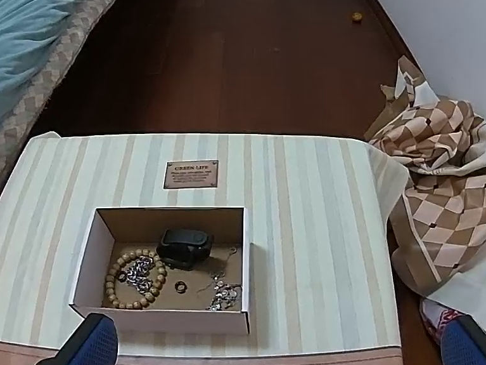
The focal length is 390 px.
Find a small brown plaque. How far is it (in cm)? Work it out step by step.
Position in the image: (180, 173)
Endpoints: (165, 175), (217, 173)
Apparent size = sqrt((217 - 165)^2 + (175 - 173)^2) = 52 px
Physical size ≈ 7.4 cm
Distance = focal length * physical size / apparent size = 390 * 7.4 / 52 = 55.5 cm
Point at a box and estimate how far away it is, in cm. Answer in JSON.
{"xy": [117, 230], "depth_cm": 44.3}
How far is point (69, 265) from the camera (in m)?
0.442
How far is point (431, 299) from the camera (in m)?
0.793
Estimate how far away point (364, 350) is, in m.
0.397
